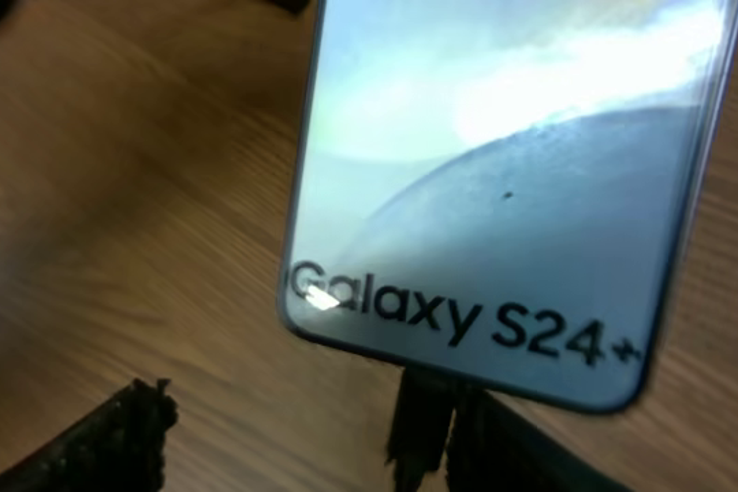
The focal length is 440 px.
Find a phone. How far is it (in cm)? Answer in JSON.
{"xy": [511, 115], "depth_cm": 8.0}
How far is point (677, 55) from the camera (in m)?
0.073
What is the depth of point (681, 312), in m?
0.247
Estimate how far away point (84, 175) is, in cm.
35.6
